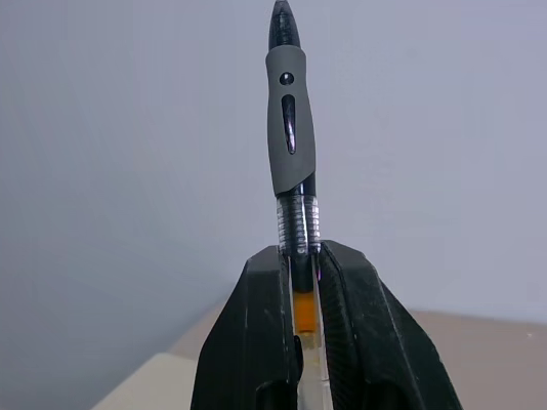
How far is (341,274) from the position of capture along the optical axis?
0.255 ft

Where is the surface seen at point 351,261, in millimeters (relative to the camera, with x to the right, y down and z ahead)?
(16, 12, 84)

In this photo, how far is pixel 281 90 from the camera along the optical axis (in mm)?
107

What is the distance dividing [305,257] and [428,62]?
0.455m

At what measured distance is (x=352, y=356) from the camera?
0.062 metres

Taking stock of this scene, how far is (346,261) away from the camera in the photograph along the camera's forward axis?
0.275 feet

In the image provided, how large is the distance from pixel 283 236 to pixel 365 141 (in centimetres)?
44.7

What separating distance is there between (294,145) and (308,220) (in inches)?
0.77

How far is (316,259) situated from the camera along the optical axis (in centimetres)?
9.6

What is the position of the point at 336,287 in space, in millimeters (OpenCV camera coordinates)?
(12, 15, 74)

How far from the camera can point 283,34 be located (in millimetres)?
112

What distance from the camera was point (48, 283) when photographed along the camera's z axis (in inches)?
31.51

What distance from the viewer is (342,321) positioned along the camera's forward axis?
0.067 metres

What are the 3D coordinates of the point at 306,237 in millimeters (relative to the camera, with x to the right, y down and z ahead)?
(8, 8, 97)

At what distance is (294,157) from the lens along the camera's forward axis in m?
0.102
